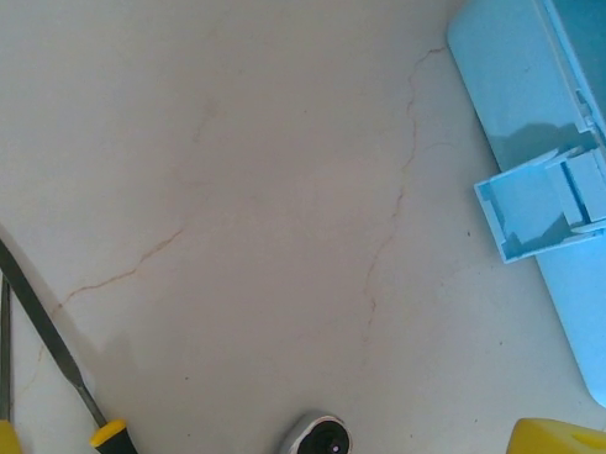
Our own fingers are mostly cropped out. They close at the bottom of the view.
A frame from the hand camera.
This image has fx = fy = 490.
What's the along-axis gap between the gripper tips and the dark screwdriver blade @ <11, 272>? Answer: The dark screwdriver blade @ <11, 272>: 12.9 cm.
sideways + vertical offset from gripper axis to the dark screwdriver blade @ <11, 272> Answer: You'd move 11.4 cm to the left and 2.7 cm down.
